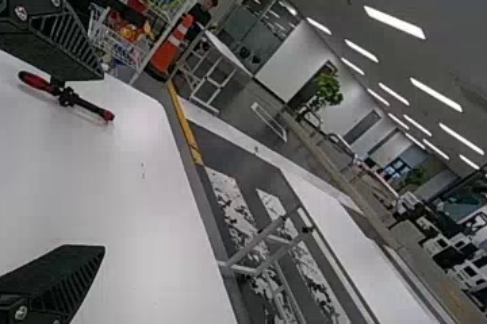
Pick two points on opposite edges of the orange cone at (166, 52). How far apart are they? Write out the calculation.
True size ≈ 59.9 cm
Edge pixels: (157, 72), (180, 23)
Size in pixels = √((180 - 157)² + (72 - 23)²) = 54 px
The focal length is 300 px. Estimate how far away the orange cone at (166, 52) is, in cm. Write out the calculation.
Distance = focal length × true size / size in pixels = 300 × 59.9 / 54 = 332.8 cm
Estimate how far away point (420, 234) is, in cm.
544.1
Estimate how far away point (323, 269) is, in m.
2.788
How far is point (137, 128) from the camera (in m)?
0.773
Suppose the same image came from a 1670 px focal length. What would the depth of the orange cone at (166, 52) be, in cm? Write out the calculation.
Distance = focal length × true size / size in pixels = 1670 × 59.9 / 54 = 1852.5 cm
